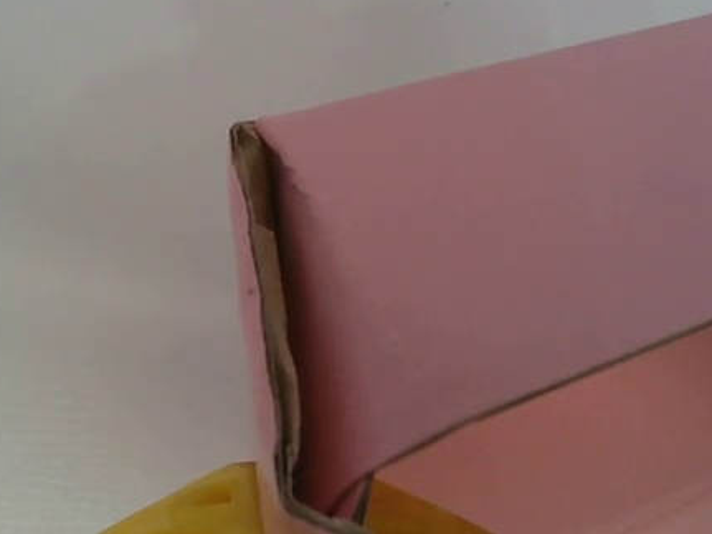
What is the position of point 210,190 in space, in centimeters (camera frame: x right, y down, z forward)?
(-6.5, -3.4, 28.3)

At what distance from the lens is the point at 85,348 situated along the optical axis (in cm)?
24.8

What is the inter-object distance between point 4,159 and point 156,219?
6.6 centimetres

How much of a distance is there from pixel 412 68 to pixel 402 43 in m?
0.014

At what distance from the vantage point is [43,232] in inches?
9.84

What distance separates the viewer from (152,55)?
0.285m

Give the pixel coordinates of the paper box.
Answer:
(524, 260)

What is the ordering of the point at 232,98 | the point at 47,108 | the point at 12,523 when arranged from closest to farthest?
1. the point at 12,523
2. the point at 47,108
3. the point at 232,98

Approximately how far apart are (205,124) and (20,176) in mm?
83

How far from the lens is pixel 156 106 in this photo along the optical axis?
28.0 cm

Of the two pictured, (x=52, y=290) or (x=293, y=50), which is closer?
(x=52, y=290)

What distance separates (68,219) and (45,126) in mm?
41

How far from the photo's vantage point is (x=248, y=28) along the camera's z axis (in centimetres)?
30.7

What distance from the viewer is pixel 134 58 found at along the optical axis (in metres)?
0.281

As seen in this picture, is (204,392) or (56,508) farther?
(204,392)

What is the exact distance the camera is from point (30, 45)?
262 mm

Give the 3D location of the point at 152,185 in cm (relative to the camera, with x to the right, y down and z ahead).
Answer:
(-8.8, -3.5, 27.3)

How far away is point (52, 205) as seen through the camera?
9.98 inches
